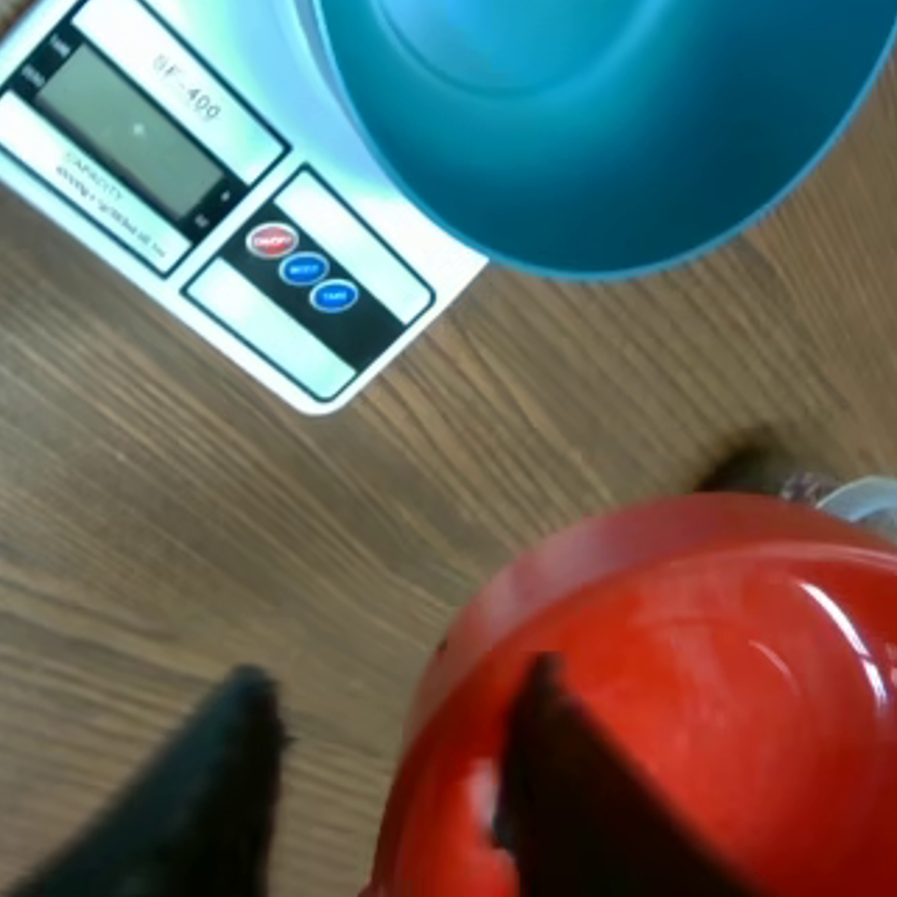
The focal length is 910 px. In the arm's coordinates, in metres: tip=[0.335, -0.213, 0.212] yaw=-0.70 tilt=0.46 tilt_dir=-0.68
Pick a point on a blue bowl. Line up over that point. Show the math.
Blue bowl: pixel (610, 48)
Spot straight below the gripper: (397, 717)
Offset right in the picture ≈ 0.155 m
Offset up in the picture ≈ 0.048 m
Picture right, in the arm's axes = (cos(yaw), sin(yaw)) = (cos(-0.70), sin(-0.70)) = (0.765, -0.644)
Picture up, in the arm's axes = (-sin(yaw), cos(yaw)) = (0.644, 0.765)
Move = offset right × picture right + offset up × picture up = 0.155 × (0.765, -0.644) + 0.048 × (0.644, 0.765) = (0.149, -0.063) m
Target = tip + move = (0.335, -0.213) + (0.149, -0.063) = (0.484, -0.276) m
Distance to move = √(0.149² + (-0.063)²) = 0.162 m
Lined up already (within 0.02 m)? 0.162 ≥ 0.02, so no
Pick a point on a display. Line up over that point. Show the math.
Display: pixel (96, 101)
Spot straight below the gripper: (397, 717)
Offset right in the picture ≈ 0.006 m, after correcting for the viewing angle (in raw pixels, the point is left of the landing spot)
Offset up in the picture ≈ 0.036 m
Picture right, in the arm's axes = (cos(yaw), sin(yaw)) = (cos(-0.70), sin(-0.70)) = (0.765, -0.644)
Picture up, in the arm's axes = (-sin(yaw), cos(yaw)) = (0.644, 0.765)
Move = offset right × picture right + offset up × picture up = 0.006 × (0.765, -0.644) + 0.036 × (0.644, 0.765) = (0.028, 0.024) m
Target = tip + move = (0.335, -0.213) + (0.028, 0.024) = (0.363, -0.189) m
Distance to move = √(0.028² + 0.024²) = 0.037 m
Lined up already (within 0.02 m)? 0.037 ≥ 0.02, so no
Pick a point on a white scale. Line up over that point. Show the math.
White scale: pixel (152, 113)
Spot straight below the gripper: (397, 717)
Offset right in the picture ≈ 0.021 m, after correcting for the viewing angle (in raw pixels, the point is left of the landing spot)
Offset up in the picture ≈ 0.033 m
Picture right, in the arm's axes = (cos(yaw), sin(yaw)) = (cos(-0.70), sin(-0.70)) = (0.765, -0.644)
Picture up, in the arm's axes = (-sin(yaw), cos(yaw)) = (0.644, 0.765)
Move = offset right × picture right + offset up × picture up = 0.021 × (0.765, -0.644) + 0.033 × (0.644, 0.765) = (0.037, 0.012) m
Target = tip + move = (0.335, -0.213) + (0.037, 0.012) = (0.372, -0.201) m
Distance to move = √(0.037² + 0.012²) = 0.039 m
Lined up already (within 0.02 m)? 0.039 ≥ 0.02, so no
